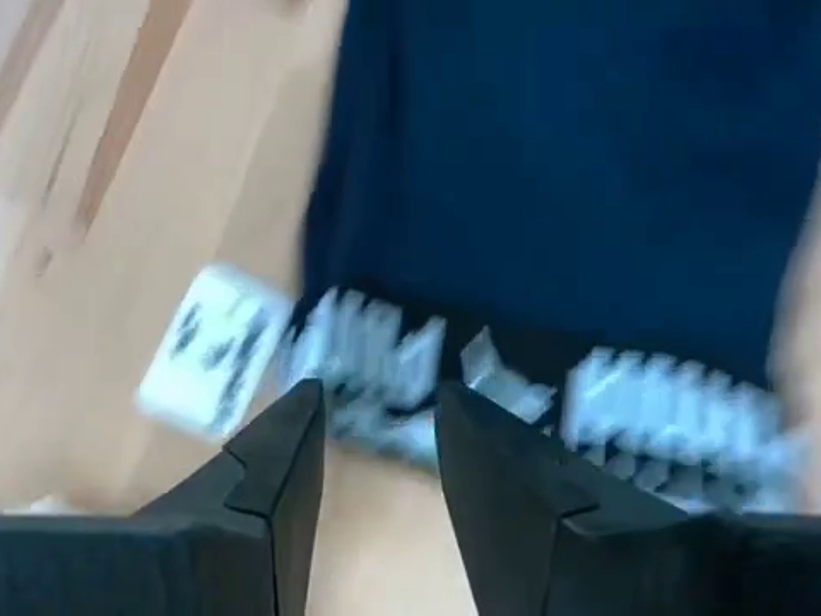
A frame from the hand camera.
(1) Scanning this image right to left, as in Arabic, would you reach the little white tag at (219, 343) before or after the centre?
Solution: After
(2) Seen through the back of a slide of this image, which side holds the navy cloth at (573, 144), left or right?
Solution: Left
